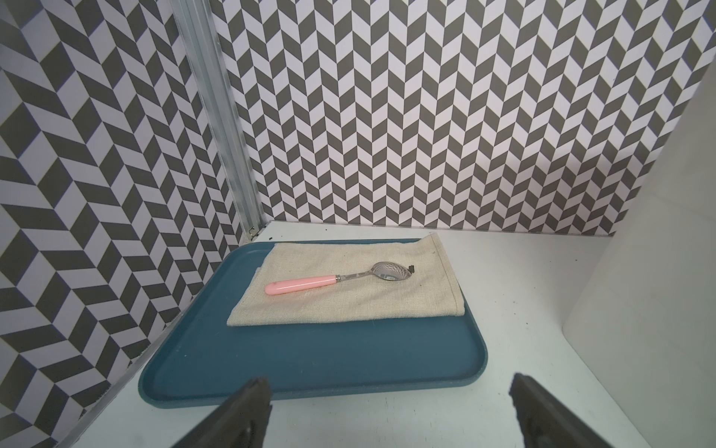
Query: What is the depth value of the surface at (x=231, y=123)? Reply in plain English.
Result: Approximately 0.415 meters.
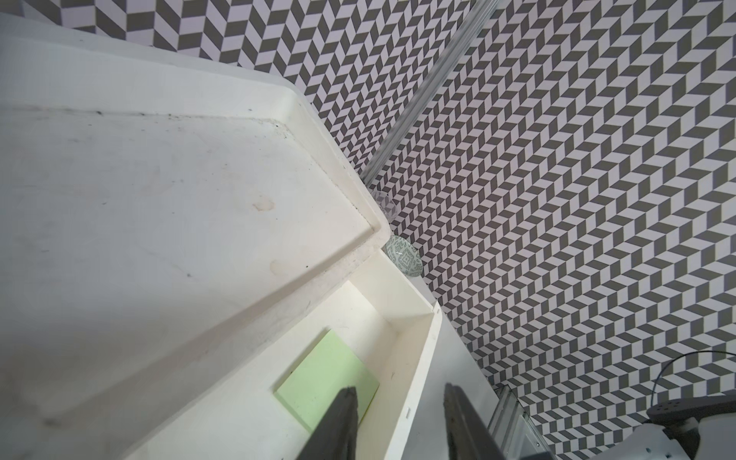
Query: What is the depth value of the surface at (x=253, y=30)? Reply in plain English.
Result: Approximately 0.386 meters.
